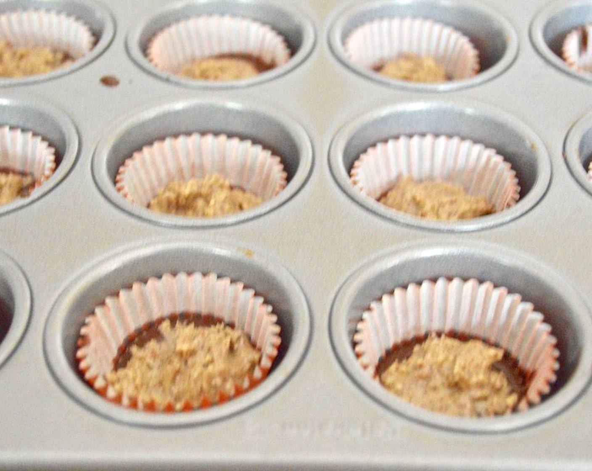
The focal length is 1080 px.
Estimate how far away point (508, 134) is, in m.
0.247
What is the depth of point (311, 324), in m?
0.205
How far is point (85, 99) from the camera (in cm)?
25.2
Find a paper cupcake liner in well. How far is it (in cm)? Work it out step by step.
Location: (168, 304)
Endpoints: (79, 340), (275, 315)
Apparent span = sqrt((275 - 79)**2 + (340 - 315)**2) = 198 px
Physical span ~ 4.0 cm
Depth = focal length * physical span / apparent span = 1080 * 4.0 / 198 = 21.8 cm
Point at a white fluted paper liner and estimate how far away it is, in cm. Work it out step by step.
Location: (461, 318)
Endpoints: (366, 311), (556, 340)
Apparent span = sqrt((556 - 366)**2 + (340 - 311)**2) = 192 px
Physical span ~ 3.9 cm
Depth = focal length * physical span / apparent span = 1080 * 3.9 / 192 = 21.9 cm
